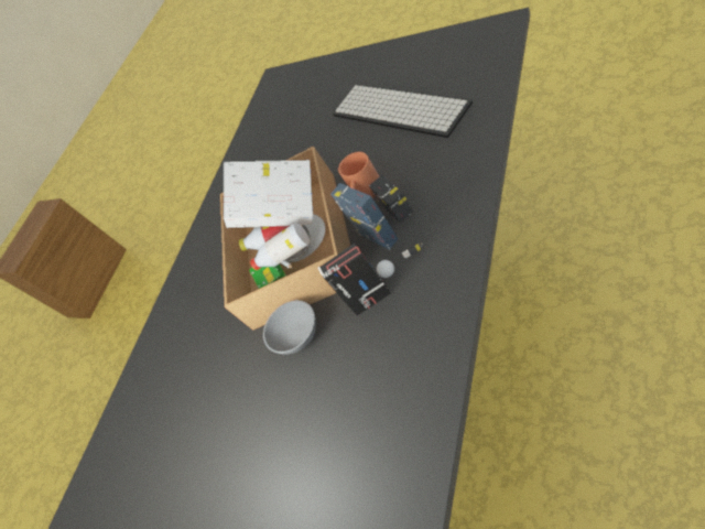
### Ranking the keyboard at (403,109) and the bowl at (290,327) by distance from the camera, which comes out farther?
keyboard

### What is the distance between the camera and the surface at (305,292) (m)? Roughly is fine.
1.3

### Find the depth of the box at (267,193). (in m) Roughly is fine.
1.4

